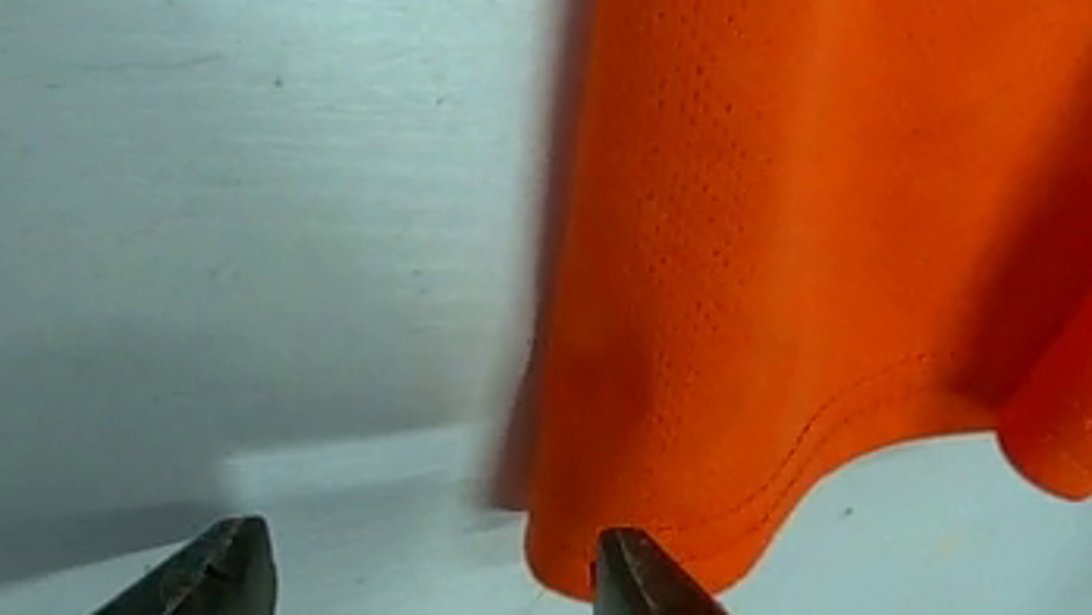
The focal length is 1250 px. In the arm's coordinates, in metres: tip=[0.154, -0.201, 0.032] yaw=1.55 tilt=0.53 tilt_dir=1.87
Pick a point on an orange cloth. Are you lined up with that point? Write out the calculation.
Orange cloth: pixel (1043, 54)
Where the gripper would land: (383, 453)
Offset right in the picture: about 0.096 m
Offset up in the picture: about 0.034 m
Picture right, in the arm's axes = (cos(yaw), sin(yaw)) = (cos(1.55), sin(1.55)) = (0.021, 1.000)
Picture up, in the arm's axes = (-sin(yaw), cos(yaw)) = (-1.000, 0.021)
Move = offset right * picture right + offset up * picture up = 0.096 * (0.021, 1.000) + 0.034 * (-1.000, 0.021) = (-0.032, 0.097) m
New position = tip + move = (0.154, -0.201) + (-0.032, 0.097) = (0.122, -0.104) m
Distance to move = sqrt((-0.032)^2 + 0.097^2) = 0.102 m
Lined up (within 0.02 m)? 0.102 >= 0.02, so no
